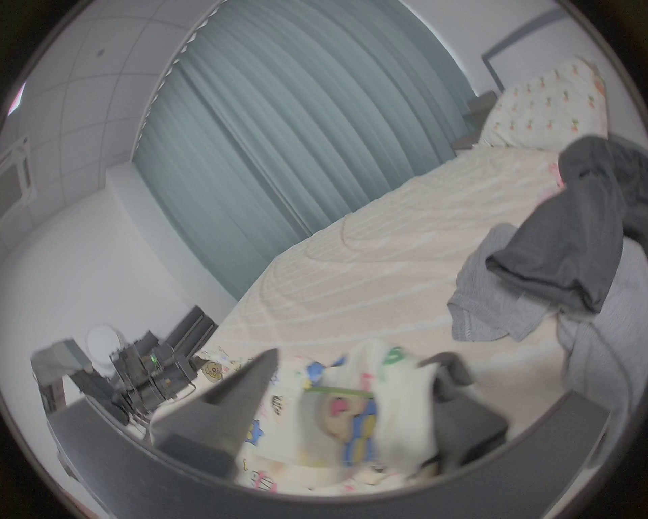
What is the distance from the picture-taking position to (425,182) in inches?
27.68

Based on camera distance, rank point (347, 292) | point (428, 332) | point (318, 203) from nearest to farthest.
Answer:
1. point (428, 332)
2. point (347, 292)
3. point (318, 203)

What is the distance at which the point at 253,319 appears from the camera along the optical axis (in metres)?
0.645

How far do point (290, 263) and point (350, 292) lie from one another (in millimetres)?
644

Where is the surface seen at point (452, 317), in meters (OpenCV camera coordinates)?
(0.172, 0.076, 0.193)

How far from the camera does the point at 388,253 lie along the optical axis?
1.405 feet

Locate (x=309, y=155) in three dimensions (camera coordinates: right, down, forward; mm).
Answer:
(-105, -779, 1195)

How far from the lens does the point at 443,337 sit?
0.596 ft

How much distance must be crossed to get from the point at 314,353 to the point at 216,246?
2074 mm

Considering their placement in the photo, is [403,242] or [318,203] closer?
[403,242]

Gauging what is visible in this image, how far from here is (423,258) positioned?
0.328 metres

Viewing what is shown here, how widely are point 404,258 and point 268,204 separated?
4.511 ft

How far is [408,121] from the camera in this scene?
0.913 meters

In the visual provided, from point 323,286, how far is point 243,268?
1.744m

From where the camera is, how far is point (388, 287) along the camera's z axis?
1.101 ft

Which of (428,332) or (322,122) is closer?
(428,332)

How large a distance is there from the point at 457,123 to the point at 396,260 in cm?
135.6

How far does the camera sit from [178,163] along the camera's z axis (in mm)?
1425

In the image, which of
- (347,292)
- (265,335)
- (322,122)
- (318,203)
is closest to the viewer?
(347,292)

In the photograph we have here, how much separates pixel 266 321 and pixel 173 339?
1.915m

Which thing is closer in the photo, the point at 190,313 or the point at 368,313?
the point at 368,313

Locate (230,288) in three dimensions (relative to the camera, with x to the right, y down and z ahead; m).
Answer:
(-1.297, 0.408, 2.251)

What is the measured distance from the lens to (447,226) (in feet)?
1.149
